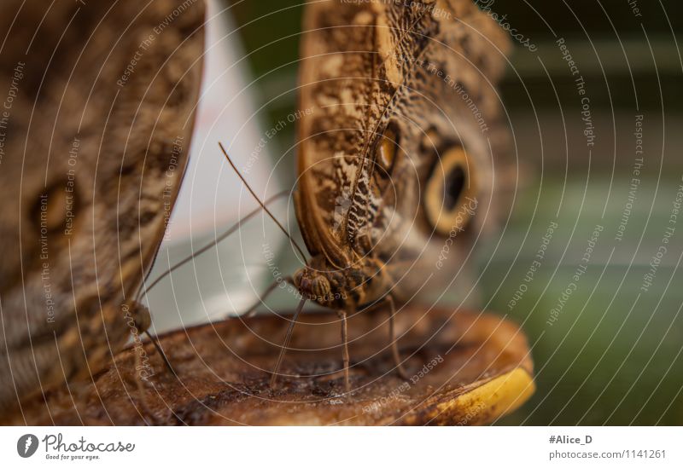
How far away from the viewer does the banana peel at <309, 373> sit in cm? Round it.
about 19 cm
